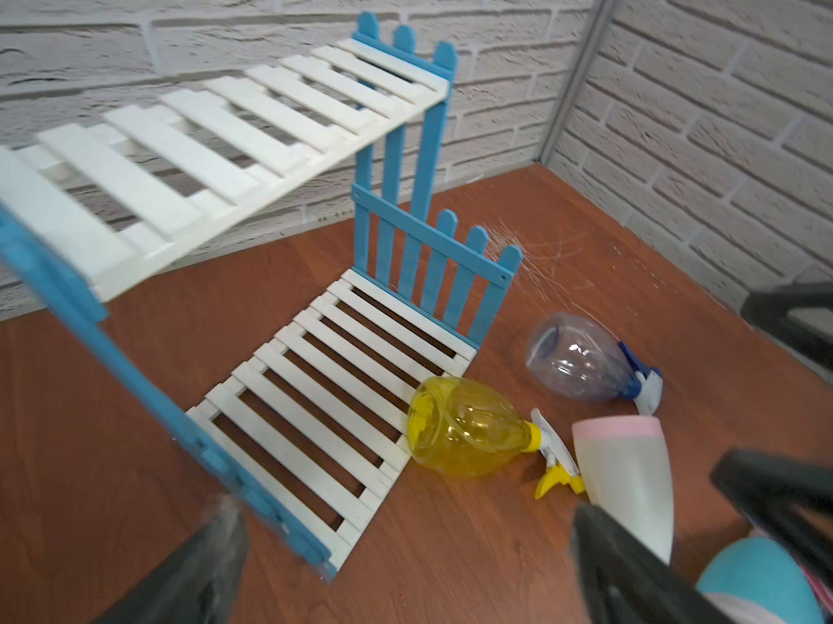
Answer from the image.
In the approach direction, what's the distance between the fingertips and the cream-white plastic spray bottle? (in centimeters) Number only. -> 18.3
Tell me whether the cream-white plastic spray bottle sits left of the fingers. -> No
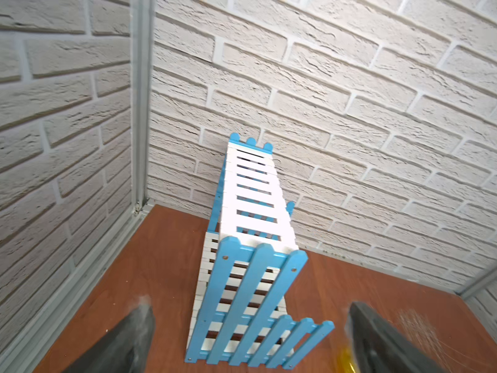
In the approach direction, what's the distance between the fingertips and the shelf rack @ (250, 291)? (in centimeters) Number only. -> 12.5
